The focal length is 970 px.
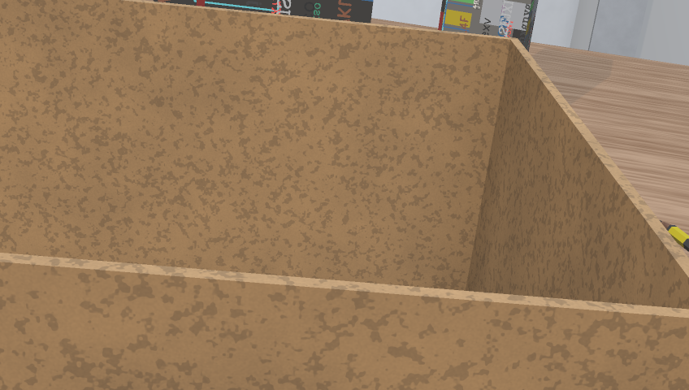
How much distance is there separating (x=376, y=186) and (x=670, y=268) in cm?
24.3

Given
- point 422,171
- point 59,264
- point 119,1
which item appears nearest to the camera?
point 59,264

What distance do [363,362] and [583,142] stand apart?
145 millimetres

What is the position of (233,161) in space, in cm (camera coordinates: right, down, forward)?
(-5.4, -1.7, 47.5)

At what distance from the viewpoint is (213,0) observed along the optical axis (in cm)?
73.4

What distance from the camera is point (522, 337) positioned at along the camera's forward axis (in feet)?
0.723

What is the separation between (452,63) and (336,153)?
0.071 m

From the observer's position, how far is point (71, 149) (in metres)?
0.470

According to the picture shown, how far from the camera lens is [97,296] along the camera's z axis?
0.698 feet

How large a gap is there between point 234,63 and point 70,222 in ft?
0.387

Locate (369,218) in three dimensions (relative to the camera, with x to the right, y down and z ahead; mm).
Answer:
(13, 12, 489)

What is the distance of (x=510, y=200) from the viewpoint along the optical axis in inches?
16.81

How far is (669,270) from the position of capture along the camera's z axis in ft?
0.823

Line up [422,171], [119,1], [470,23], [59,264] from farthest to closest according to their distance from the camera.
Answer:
[470,23]
[422,171]
[119,1]
[59,264]

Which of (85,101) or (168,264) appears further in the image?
(168,264)

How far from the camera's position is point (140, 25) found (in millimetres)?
447

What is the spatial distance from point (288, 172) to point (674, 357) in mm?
279

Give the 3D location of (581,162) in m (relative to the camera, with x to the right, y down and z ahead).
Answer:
(0.081, -0.011, 0.332)

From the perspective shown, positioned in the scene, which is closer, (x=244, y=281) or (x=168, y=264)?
(x=244, y=281)

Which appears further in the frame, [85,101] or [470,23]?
[470,23]

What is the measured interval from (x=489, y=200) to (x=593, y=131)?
0.462 metres

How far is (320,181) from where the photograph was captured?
0.481 meters

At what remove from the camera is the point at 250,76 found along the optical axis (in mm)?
458
